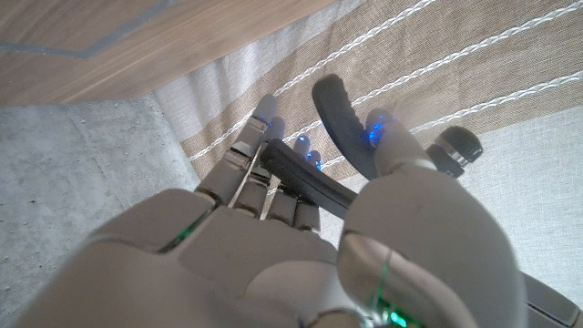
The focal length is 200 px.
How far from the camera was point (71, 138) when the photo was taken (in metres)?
0.44

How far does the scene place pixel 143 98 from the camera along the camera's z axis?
23.41 inches

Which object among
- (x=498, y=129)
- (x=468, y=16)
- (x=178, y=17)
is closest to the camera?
(x=178, y=17)

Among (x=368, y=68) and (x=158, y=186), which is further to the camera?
(x=158, y=186)

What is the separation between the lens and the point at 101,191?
47.2 centimetres

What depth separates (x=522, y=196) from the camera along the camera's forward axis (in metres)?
0.45

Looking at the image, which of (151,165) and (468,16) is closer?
(468,16)

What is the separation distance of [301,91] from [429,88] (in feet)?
0.90

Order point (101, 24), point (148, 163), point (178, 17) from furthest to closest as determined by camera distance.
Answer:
point (148, 163)
point (178, 17)
point (101, 24)

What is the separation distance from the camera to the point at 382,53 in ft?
1.40

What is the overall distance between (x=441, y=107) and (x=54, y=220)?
2.639ft

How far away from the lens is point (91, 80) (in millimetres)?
371

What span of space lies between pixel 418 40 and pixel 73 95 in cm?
69.4

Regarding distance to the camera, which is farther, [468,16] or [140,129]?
[140,129]

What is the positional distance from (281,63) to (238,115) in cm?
17.0

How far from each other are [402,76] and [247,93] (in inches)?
14.27

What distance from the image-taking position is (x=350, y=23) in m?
0.42

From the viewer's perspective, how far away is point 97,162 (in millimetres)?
475

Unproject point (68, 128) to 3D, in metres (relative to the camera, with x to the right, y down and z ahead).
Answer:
(-0.489, -0.084, 0.441)

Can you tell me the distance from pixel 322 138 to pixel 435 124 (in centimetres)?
24.8

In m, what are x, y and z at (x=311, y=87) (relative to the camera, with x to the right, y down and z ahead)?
(0.038, -0.182, 0.481)

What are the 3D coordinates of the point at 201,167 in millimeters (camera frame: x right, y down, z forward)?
(-298, -12, 652)

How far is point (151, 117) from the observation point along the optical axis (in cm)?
61.4
